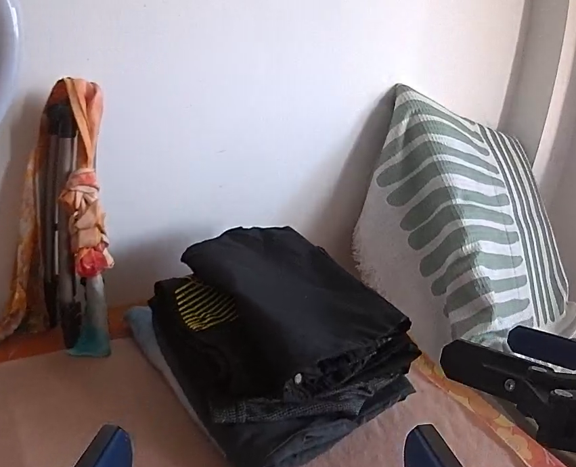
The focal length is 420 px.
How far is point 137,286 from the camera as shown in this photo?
53.0 cm

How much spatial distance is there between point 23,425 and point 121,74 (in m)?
0.376

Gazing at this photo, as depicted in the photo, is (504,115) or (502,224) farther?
(504,115)

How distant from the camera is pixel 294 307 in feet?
1.266

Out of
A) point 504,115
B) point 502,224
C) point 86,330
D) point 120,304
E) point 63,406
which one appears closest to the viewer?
point 63,406

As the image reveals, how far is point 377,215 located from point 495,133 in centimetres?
43.6

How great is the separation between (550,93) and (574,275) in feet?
2.064

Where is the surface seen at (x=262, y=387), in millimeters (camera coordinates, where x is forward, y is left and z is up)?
(338, 21, -129)

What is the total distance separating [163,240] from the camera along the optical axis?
1.724 feet

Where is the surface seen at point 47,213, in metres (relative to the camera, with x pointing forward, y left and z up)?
(0.397, 0.250, 0.032)

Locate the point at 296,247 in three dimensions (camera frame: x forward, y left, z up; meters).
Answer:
(0.513, -0.011, -0.017)

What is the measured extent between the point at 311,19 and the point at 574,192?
1.100 metres

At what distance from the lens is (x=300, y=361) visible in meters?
0.318

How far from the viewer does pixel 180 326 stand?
399 mm

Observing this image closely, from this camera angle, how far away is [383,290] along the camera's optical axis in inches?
27.20

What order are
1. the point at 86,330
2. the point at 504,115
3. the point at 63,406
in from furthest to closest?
the point at 504,115
the point at 86,330
the point at 63,406

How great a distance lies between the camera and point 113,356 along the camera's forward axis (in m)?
0.441

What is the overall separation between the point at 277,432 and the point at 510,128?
1039 mm

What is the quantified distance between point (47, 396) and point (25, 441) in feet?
0.213

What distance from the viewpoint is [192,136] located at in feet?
1.633

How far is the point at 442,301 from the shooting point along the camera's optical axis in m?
0.637

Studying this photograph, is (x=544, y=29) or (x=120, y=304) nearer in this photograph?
(x=120, y=304)
